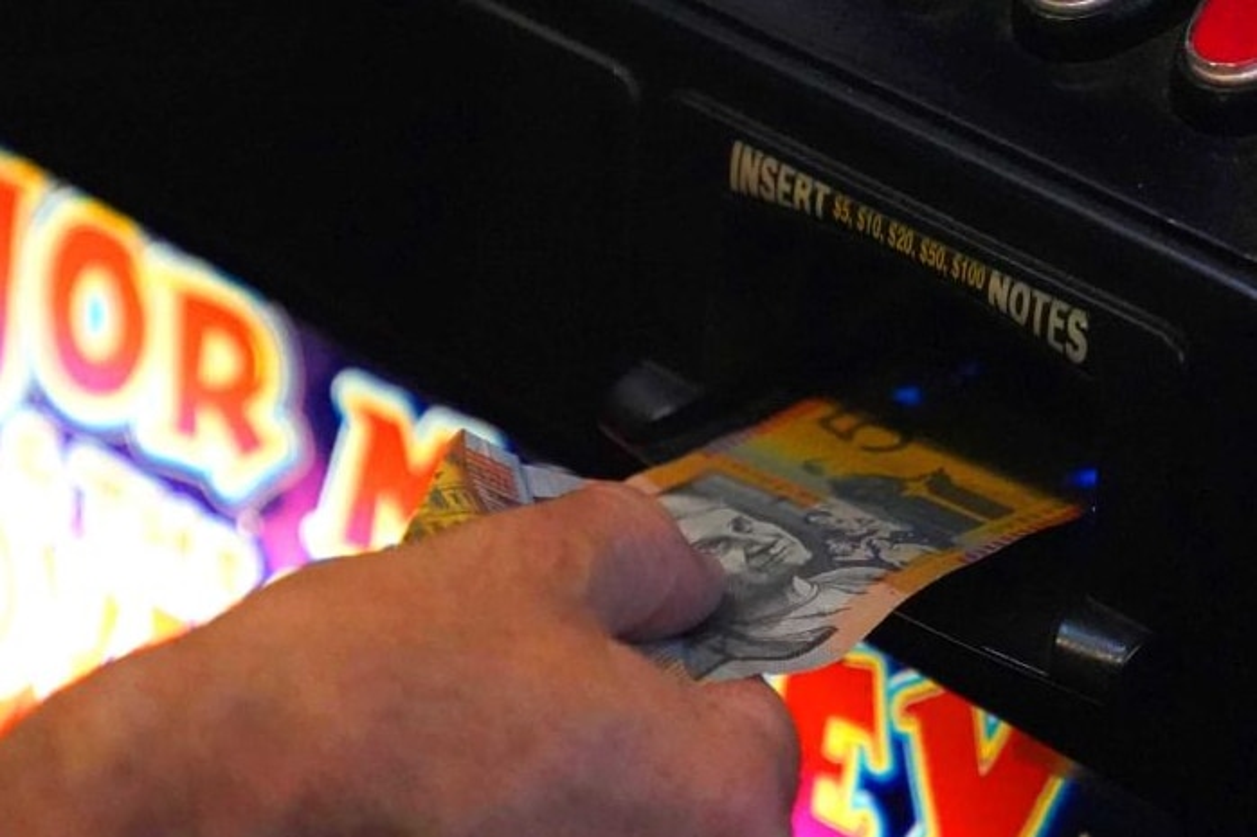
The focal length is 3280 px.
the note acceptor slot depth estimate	65.8 cm.
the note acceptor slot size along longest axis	13.7 cm.
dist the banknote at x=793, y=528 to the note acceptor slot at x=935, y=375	4.9 cm.
